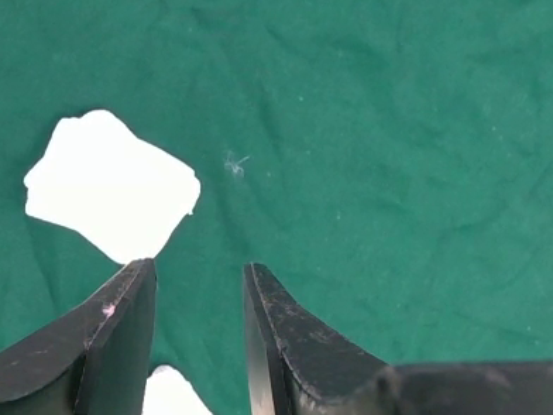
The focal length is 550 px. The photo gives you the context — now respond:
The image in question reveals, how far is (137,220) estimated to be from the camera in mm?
258

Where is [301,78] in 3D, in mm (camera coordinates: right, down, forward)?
(12, -63, 274)

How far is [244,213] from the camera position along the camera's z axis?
0.281 metres

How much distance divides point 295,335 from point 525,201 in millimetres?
291

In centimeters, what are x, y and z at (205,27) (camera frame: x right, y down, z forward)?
(-3.3, -8.2, 25.0)

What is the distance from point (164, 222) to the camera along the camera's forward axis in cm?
26.3

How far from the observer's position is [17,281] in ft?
0.816

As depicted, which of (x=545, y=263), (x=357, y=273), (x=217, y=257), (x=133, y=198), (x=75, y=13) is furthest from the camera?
(x=545, y=263)

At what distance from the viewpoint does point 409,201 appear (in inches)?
12.39

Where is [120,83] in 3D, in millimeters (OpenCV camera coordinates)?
(-70, -56, 243)

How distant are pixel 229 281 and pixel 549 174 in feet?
0.667

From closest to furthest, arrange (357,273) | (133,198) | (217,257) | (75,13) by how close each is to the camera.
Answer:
(75,13) → (133,198) → (217,257) → (357,273)

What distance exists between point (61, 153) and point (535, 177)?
0.269 metres

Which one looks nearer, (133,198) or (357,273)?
(133,198)

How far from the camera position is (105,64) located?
23.8cm

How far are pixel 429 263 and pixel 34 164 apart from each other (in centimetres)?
22.4

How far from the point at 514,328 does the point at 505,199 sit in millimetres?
89

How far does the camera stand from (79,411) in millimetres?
68

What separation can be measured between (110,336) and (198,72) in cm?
18.6

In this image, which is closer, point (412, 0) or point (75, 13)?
point (75, 13)

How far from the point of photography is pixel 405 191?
312mm

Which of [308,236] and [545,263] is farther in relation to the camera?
[545,263]

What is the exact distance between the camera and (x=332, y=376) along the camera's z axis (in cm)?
7.4
